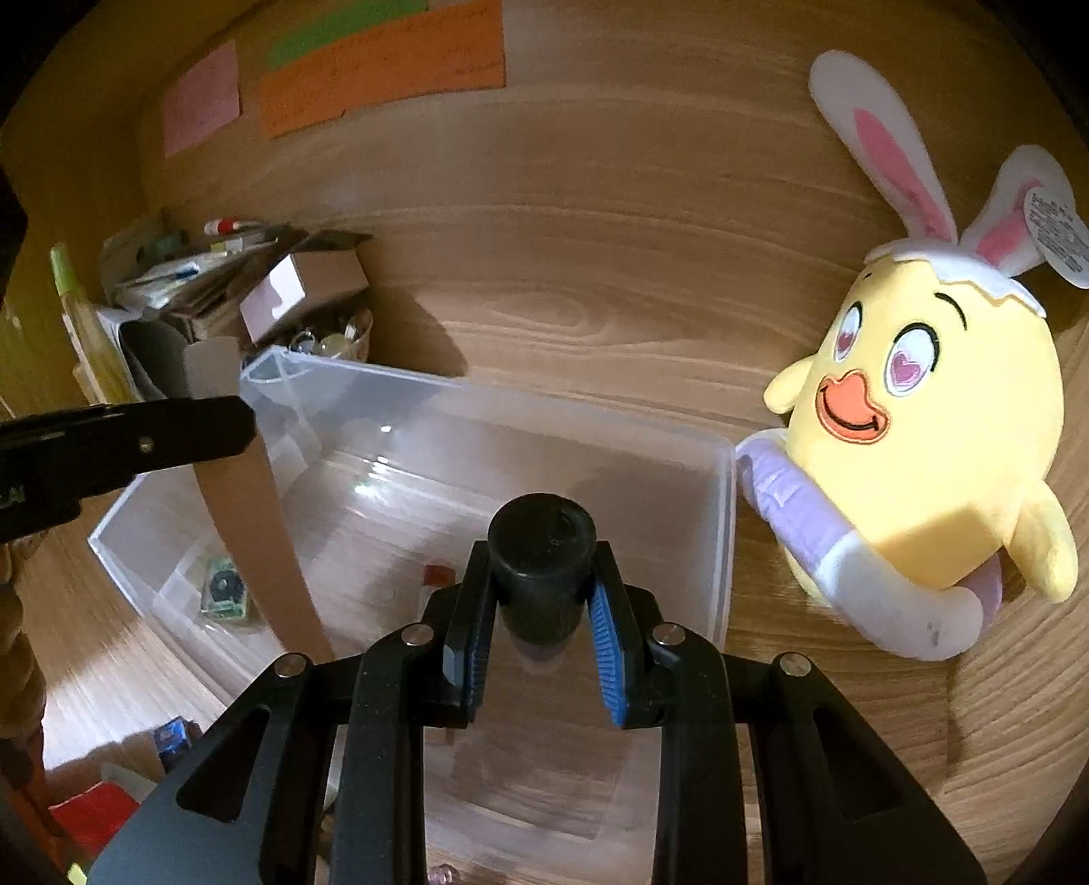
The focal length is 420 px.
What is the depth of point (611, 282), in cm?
24.3
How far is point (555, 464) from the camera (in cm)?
19.8
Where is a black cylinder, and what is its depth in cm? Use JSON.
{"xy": [542, 539], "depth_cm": 9.8}
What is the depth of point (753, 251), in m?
0.199
